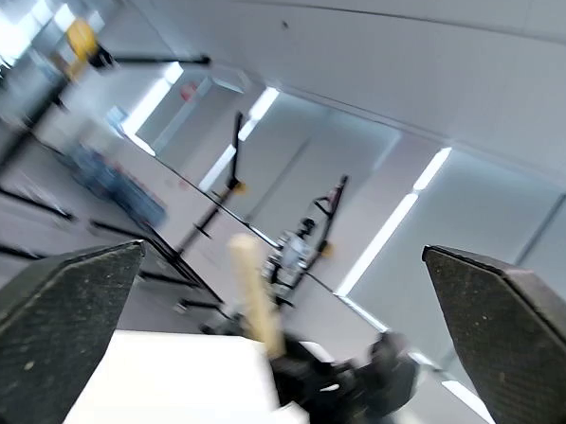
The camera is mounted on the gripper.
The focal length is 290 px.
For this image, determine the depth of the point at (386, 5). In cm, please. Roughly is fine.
About 178 centimeters.
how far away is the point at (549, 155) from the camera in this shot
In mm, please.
Depth: 1810 millimeters.
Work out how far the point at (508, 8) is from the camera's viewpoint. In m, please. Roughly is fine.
1.34 meters from the camera.
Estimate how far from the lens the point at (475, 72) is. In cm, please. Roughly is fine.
It's roughly 172 centimeters from the lens.
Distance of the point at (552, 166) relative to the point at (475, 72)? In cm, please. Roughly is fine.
It's about 83 centimeters.
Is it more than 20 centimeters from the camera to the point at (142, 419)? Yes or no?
Yes
